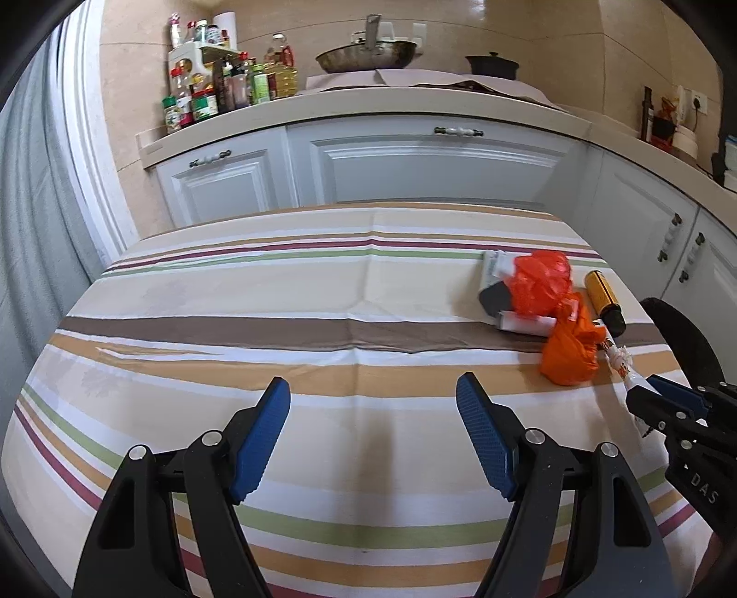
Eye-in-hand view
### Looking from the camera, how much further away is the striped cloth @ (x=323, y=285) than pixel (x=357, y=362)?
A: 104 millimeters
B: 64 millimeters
B

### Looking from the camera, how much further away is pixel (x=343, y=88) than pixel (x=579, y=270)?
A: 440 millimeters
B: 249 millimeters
B

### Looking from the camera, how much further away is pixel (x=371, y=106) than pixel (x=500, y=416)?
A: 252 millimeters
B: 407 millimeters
B

